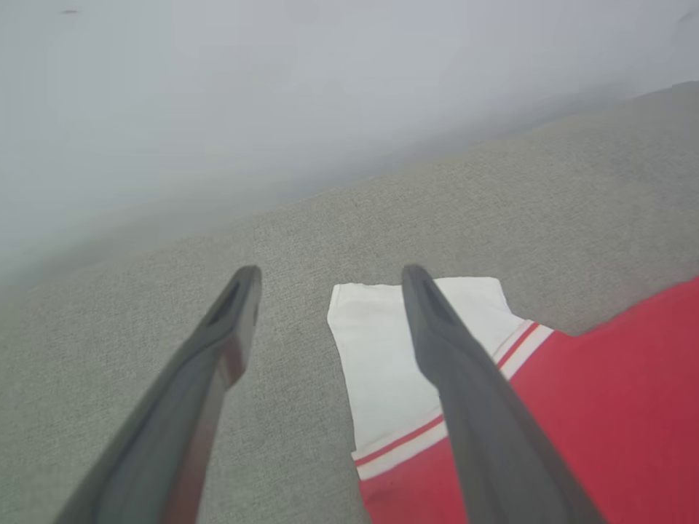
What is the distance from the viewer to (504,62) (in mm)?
435

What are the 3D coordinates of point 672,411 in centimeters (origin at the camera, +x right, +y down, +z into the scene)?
(22.4, 10.4, 24.2)

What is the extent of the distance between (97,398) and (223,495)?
11.8cm

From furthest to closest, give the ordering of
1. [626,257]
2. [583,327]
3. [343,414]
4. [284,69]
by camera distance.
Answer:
[284,69]
[626,257]
[583,327]
[343,414]

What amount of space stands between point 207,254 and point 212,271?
24 millimetres

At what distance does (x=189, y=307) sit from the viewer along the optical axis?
292mm

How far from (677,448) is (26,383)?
46.5cm

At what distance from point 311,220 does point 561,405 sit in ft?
0.827

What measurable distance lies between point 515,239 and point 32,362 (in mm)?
414

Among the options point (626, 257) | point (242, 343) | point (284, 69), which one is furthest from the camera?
point (284, 69)

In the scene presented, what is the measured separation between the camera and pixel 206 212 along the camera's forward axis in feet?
1.601

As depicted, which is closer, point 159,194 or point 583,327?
point 583,327

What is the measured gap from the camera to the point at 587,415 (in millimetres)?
243

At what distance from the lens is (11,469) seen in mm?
225

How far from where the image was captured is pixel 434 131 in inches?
19.35

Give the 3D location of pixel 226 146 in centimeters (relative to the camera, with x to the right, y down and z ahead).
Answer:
(-14.7, -13.8, 41.9)

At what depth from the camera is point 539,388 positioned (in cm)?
25.1

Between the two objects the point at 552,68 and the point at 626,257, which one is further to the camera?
the point at 552,68

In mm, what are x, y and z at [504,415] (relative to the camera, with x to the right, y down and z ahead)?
(28, 27, 64)

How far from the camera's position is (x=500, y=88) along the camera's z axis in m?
0.465

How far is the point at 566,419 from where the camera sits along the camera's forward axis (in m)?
0.241

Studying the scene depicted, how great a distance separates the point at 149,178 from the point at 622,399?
1.666 ft

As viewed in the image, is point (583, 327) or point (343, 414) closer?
point (343, 414)
